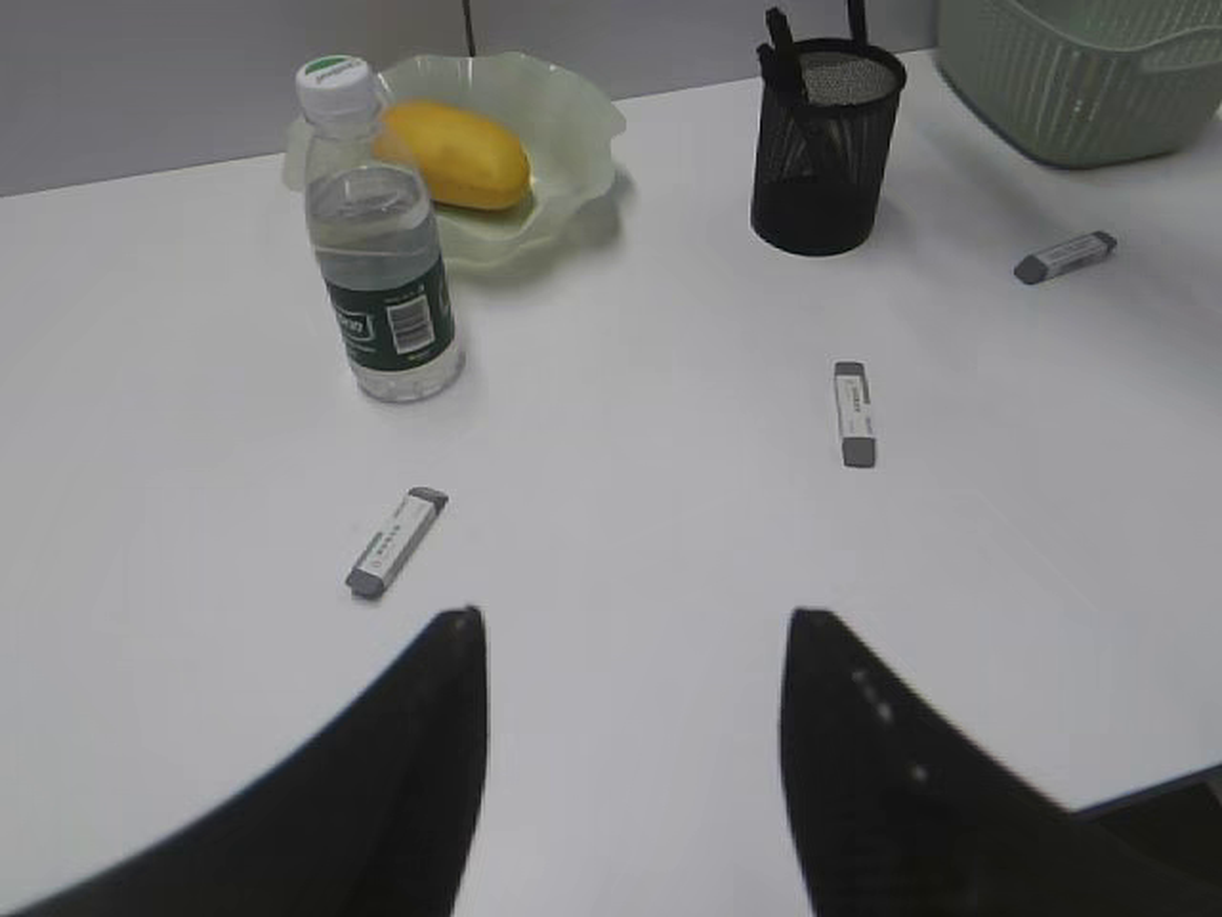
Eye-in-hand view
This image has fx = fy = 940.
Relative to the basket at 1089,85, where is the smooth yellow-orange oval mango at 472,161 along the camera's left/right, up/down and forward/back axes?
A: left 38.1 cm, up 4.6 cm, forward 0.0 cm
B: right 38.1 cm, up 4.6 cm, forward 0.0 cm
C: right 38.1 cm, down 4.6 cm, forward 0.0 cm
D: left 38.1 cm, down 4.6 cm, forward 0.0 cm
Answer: D
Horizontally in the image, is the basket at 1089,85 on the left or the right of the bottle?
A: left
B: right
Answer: B
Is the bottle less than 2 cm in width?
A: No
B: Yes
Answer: A
